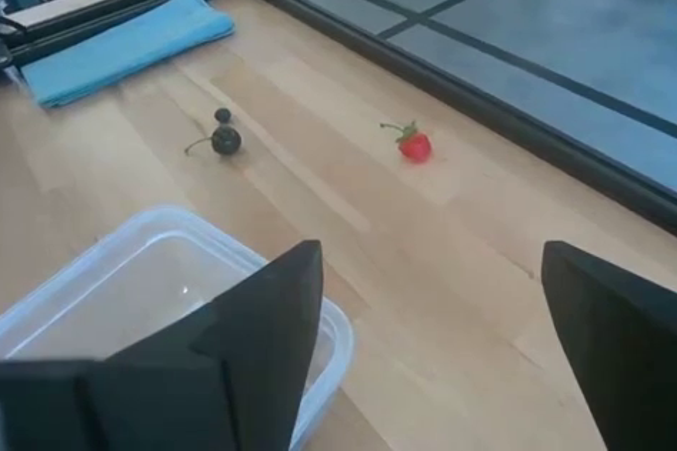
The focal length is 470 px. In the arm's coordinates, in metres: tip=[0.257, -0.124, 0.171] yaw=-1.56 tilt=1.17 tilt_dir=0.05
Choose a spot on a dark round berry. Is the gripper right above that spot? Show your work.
Dark round berry: at (227, 139)
Spot straight below the gripper: below the image
Gap right in the image ~ -0.177 m
Gap up in the image ~ 0.280 m
Image right, in the arm's axes = (cos(yaw), sin(yaw)) = (cos(-1.56), sin(-1.56)) = (0.011, -1.000)
Image up, in the arm's axes = (-sin(yaw), cos(yaw)) = (1.000, 0.011)
Move = gap right * image right + gap up * image up = -0.177 * (0.011, -1.000) + 0.280 * (1.000, 0.011) = (0.278, 0.180) m
New position = tip + move = (0.257, -0.124) + (0.278, 0.180) = (0.535, 0.056) m
Distance to move = sqrt(0.278**2 + 0.180**2) = 0.331 m
Lined up (within 0.02 m)? 0.331 >= 0.02, so no
